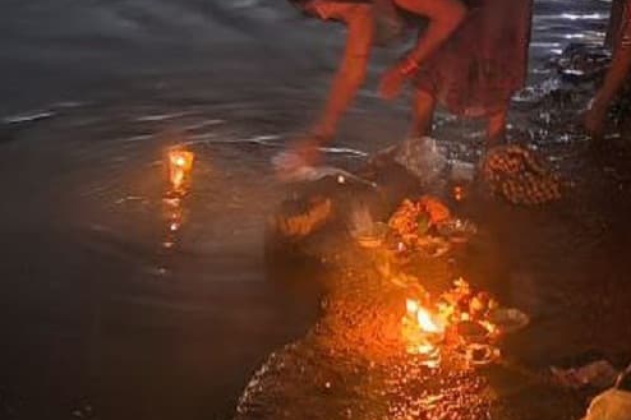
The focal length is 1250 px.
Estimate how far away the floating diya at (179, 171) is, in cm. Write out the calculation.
Opposite edges: (180, 146), (180, 195)
Physical size ~ 23.0 cm
Size in pixels = 195 - 146 = 49 px
Distance = focal length * physical size / size in pixels = 1250 * 23.0 / 49 = 586.7 cm
